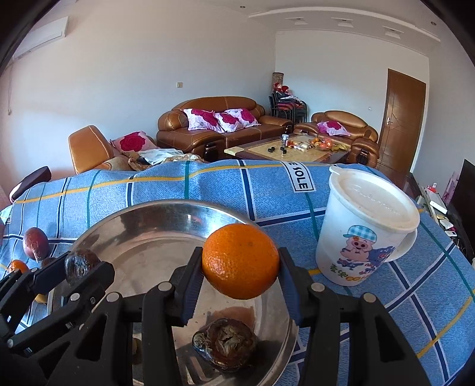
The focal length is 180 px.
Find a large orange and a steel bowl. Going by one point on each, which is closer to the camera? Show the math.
Large orange: at (240, 256), depth ~ 9.2 cm
Steel bowl: at (145, 240), depth ~ 19.8 cm
Compare the depths: 9.2 < 19.8
Closer: large orange
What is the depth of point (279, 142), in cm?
174.3
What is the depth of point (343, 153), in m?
1.67
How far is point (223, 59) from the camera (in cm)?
245.1
